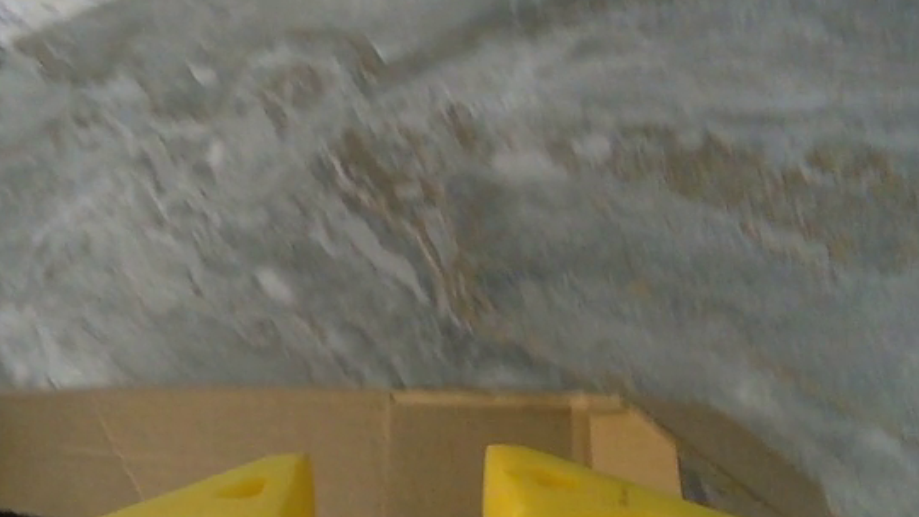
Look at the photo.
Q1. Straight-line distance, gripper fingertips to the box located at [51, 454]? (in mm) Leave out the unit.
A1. 162

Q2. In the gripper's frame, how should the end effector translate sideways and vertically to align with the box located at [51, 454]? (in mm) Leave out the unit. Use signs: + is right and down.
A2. -108, 81

